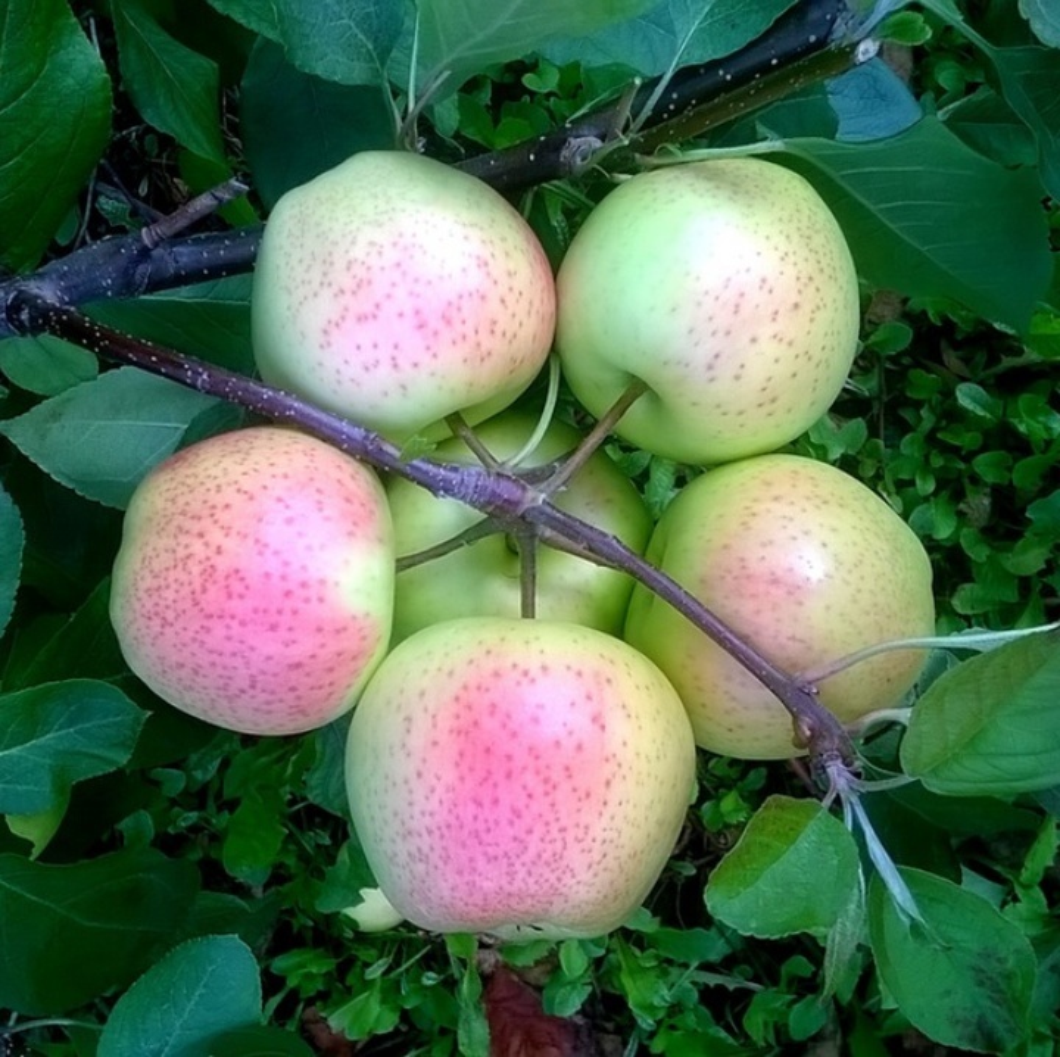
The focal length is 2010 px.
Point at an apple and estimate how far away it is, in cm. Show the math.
Location: (517, 776)
Edges: (346, 770), (691, 785)
Apparent span = √((691 - 346)² + (785 - 770)²) = 345 px
Real span ≈ 7.5 cm
Distance from the camera = focal length · real span / apparent span = 2010 · 7.5 / 345 = 43.7 cm
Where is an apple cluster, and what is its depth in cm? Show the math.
Location: (446, 635)
Edges: (352, 817), (788, 170)
Apparent span = √((788 - 352)² + (817 - 170)²) = 780 px
Real span ≈ 17.3 cm
Distance from the camera = focal length · real span / apparent span = 2010 · 17.3 / 780 = 44.6 cm
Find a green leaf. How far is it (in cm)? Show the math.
Location: (935, 218)
Edges: (788, 142), (1047, 280)
Apparent span = √((1047 - 788)² + (280 - 142)²) = 293 px
Real span ≈ 7.0 cm
Distance from the camera = focal length · real span / apparent span = 2010 · 7.0 / 293 = 48.0 cm
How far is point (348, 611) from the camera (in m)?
0.434
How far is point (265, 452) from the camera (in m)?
0.439
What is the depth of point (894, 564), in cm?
46.2
